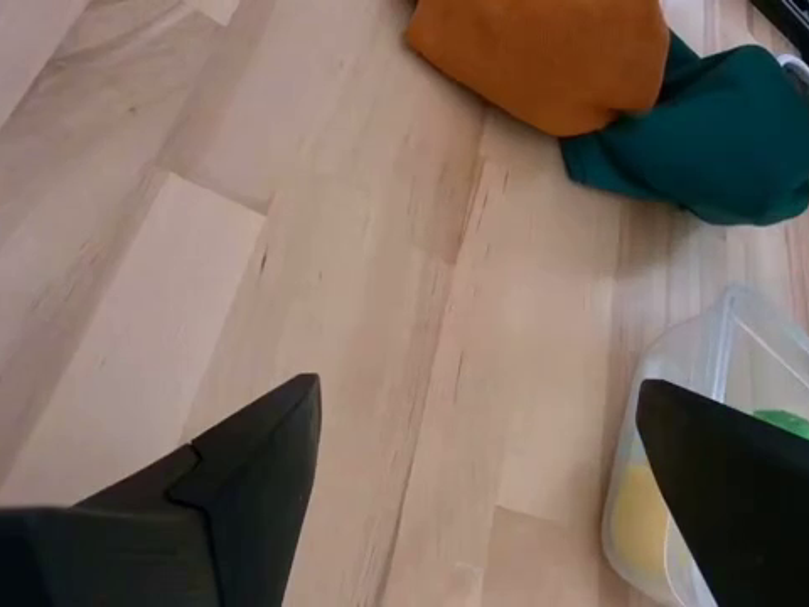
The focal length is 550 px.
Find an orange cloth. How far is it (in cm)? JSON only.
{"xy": [558, 58], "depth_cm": 29.0}
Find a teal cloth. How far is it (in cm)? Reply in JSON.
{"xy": [717, 154], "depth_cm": 33.5}
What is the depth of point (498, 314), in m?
0.284
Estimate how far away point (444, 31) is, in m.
0.293
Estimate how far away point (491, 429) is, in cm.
26.3
